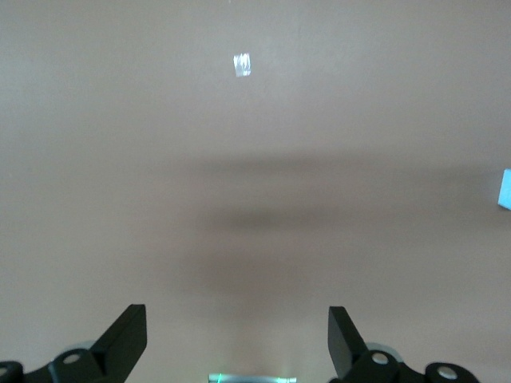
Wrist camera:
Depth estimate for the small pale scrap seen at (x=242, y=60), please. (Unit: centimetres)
48.5 cm
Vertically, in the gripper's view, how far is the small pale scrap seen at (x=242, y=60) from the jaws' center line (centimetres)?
24.5 cm up
